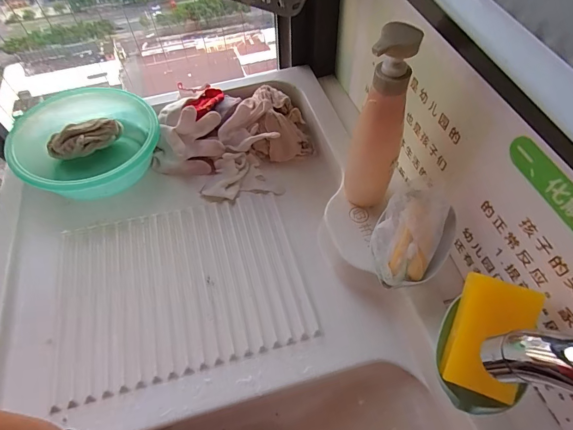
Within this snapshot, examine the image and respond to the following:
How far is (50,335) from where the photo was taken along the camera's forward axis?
18.16 inches

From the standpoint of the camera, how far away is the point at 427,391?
45.0cm

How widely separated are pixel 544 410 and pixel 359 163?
1.113 ft

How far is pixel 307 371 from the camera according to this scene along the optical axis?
449 millimetres

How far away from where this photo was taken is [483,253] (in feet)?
1.354

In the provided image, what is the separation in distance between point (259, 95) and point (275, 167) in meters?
0.142

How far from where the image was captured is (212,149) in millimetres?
604

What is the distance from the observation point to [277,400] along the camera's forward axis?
49.8 cm

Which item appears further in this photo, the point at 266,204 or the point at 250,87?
the point at 250,87

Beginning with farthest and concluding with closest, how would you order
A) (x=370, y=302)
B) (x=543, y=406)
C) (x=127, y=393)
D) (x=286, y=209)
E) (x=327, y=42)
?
(x=327, y=42) → (x=286, y=209) → (x=370, y=302) → (x=127, y=393) → (x=543, y=406)

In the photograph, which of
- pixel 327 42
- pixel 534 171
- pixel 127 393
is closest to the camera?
pixel 534 171

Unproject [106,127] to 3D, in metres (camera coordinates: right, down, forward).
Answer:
(-0.313, -0.152, 0.618)

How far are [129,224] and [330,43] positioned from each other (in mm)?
504

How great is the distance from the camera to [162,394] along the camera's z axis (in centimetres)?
42.9

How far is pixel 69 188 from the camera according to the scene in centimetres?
51.3

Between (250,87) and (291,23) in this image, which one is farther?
(250,87)

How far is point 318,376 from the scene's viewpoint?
0.447 metres

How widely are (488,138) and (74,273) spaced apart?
22.25 inches

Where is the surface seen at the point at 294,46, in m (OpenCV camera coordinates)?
(0.015, -0.328, 0.692)

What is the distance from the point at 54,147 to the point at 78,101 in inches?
4.29

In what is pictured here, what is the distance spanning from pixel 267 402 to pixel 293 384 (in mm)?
85

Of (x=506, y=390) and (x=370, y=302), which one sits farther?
(x=370, y=302)

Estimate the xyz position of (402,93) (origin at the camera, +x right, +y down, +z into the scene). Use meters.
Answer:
(0.124, -0.130, 0.379)
